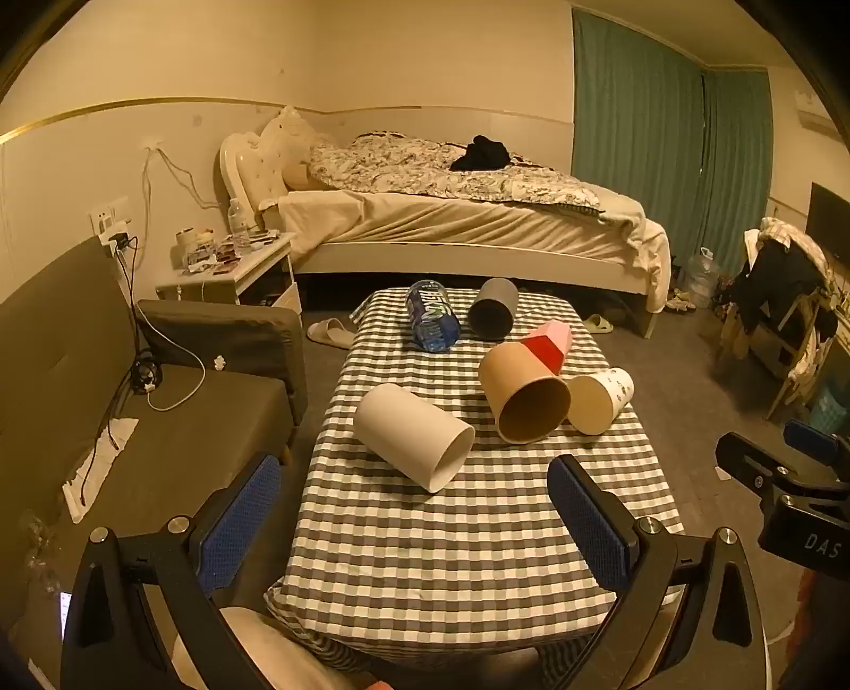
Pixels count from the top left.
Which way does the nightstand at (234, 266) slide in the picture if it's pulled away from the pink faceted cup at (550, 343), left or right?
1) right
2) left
2)
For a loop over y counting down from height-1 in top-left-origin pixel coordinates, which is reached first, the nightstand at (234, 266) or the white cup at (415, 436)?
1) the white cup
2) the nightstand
1)
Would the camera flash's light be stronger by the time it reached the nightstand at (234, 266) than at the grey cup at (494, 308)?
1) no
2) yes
1)
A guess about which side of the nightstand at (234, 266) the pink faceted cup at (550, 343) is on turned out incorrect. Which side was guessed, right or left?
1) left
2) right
1)
